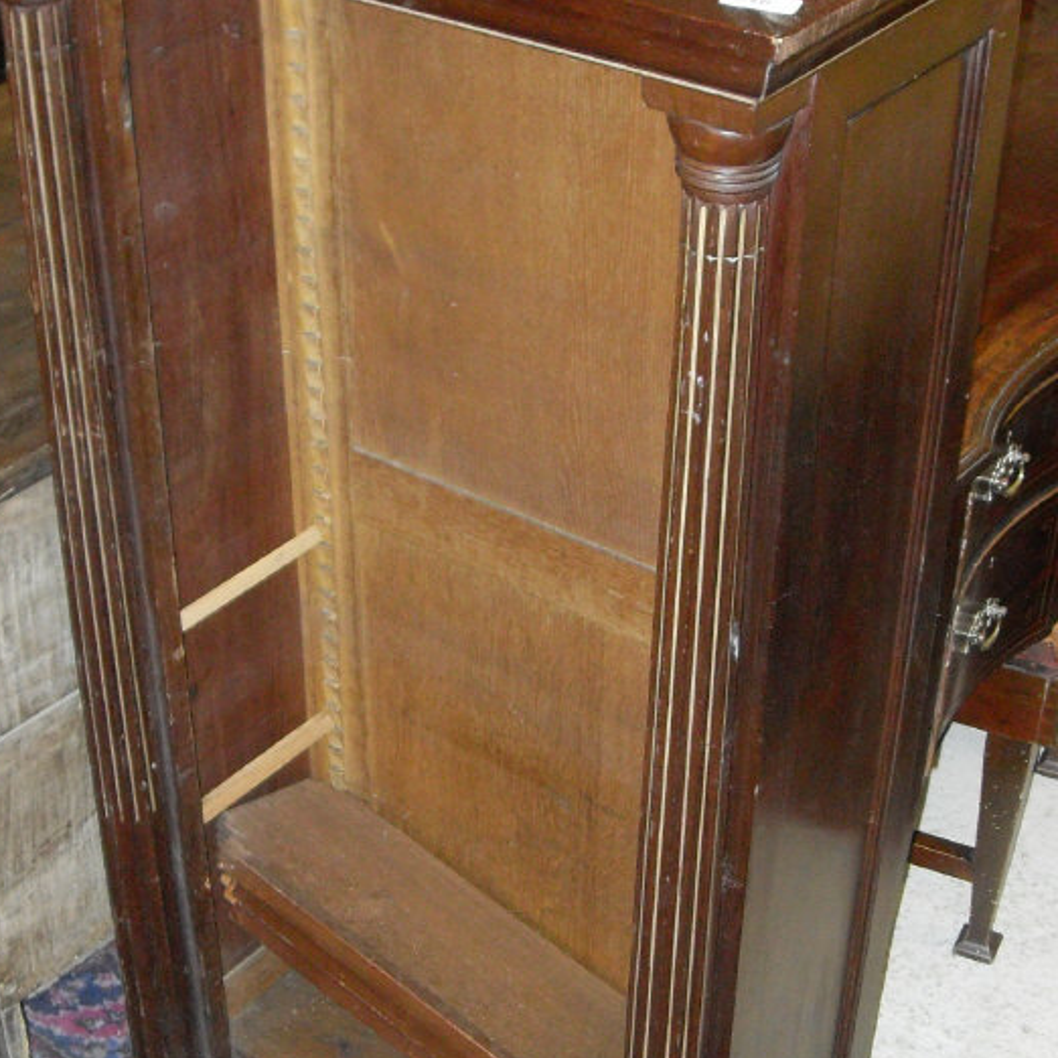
1. I want to know how far the fluted pilaster column at pixel 692,738 is from the carved column capital at pixel 728,161. Give it in m.
0.48 metres.
2. Distance from pixel 888,375 to the dark wood panel at pixel 836,635? Give it in m.
0.22 metres.
3. How far does the camera sit from the carved column capital at pixel 728,161? Give it in m.
2.11 metres.
4. Tell me the distance between the camera and pixel 888,375. Give it in m.
2.39 metres.
5. Is pixel 896,491 less than 4 metres out from the lens?
Yes.
